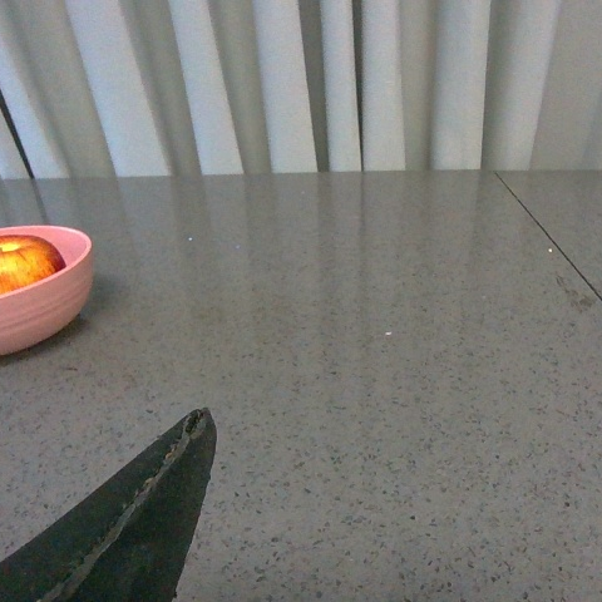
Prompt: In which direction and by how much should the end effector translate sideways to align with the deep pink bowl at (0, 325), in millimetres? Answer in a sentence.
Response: To line the gripper up with the deep pink bowl at (0, 325), it needs to move 218 millimetres left.

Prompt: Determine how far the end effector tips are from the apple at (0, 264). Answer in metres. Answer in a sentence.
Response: Right now, the apple at (0, 264) is 0.323 metres from the gripper tips.

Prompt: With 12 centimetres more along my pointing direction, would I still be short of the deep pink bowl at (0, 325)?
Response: Yep.

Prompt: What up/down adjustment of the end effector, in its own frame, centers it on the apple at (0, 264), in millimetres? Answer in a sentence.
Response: The up/down offset of the apple at (0, 264) from the tool axis, in the gripper's own frame, is 64 millimetres down.

